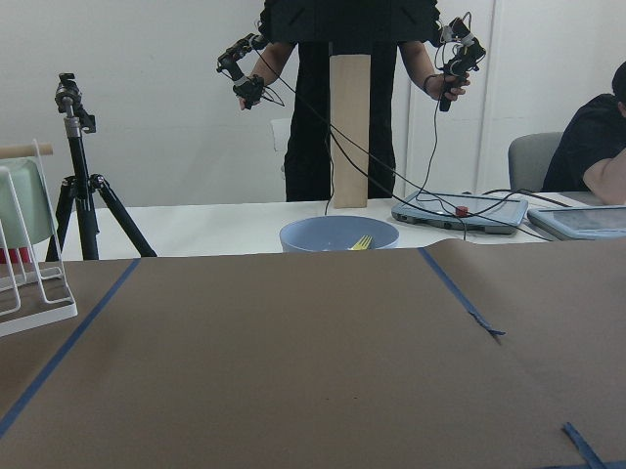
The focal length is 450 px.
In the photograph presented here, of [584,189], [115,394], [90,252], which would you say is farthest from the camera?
[584,189]

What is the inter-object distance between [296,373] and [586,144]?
1.246 metres

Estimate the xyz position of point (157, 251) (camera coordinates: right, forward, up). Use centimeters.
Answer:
(-32.4, 94.9, -3.0)

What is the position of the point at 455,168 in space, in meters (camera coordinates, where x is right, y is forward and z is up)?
(0.806, 2.589, 0.391)

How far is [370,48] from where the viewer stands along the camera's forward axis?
111.9 cm

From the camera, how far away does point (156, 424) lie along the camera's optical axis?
32.7cm

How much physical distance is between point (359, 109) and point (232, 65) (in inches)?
15.80

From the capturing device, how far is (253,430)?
0.321 m

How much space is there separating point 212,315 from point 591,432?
0.345m

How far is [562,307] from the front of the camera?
0.480 meters

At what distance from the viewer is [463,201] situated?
1164mm

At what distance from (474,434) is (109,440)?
253 millimetres

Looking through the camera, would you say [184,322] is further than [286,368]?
Yes

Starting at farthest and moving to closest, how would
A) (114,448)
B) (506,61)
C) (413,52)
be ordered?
(506,61) → (413,52) → (114,448)

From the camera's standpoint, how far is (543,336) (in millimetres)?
428

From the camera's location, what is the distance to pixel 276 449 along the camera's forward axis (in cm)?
30.4

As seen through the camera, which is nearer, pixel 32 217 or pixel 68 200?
pixel 32 217

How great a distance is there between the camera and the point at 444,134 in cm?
251.8

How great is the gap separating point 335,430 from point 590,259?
465 millimetres

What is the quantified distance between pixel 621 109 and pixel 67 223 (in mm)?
1411

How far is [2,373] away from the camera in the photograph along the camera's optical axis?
1.270 feet

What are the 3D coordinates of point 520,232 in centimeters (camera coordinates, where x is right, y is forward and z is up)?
(46.2, 101.4, 1.1)

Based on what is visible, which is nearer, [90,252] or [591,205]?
[90,252]
